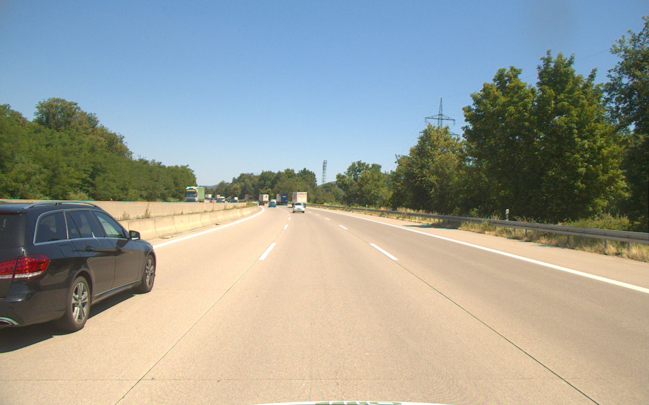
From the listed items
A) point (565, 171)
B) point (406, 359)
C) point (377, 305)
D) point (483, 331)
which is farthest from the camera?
point (565, 171)

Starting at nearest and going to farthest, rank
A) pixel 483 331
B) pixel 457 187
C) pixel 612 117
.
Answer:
pixel 483 331
pixel 612 117
pixel 457 187

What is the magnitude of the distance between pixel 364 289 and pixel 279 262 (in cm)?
478

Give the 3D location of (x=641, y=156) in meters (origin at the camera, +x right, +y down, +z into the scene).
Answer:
(12.86, -1.68, 22.51)

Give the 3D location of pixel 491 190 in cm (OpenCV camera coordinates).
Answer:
(1288, -67, 4335)

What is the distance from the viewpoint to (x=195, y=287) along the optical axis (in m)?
10.1

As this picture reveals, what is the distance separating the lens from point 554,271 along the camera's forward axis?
12436mm

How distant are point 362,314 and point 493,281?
4.31 meters

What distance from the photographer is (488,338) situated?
20.4 feet

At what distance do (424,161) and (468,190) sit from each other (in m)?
16.1

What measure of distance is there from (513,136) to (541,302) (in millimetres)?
27702

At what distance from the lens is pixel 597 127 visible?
32070 millimetres

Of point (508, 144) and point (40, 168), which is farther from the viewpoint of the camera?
point (40, 168)

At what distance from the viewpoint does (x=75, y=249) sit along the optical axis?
20.6 ft

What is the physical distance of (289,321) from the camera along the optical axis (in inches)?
280

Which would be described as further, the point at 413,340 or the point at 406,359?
the point at 413,340

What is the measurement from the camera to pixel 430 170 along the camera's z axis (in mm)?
63231

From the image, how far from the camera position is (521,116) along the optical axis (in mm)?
33136

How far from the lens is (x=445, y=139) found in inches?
2543

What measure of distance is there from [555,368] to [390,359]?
60.3 inches

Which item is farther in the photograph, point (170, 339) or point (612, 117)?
point (612, 117)

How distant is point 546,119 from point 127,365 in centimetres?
3241

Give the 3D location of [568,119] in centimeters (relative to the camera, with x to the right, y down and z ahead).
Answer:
(1382, -438, 3161)
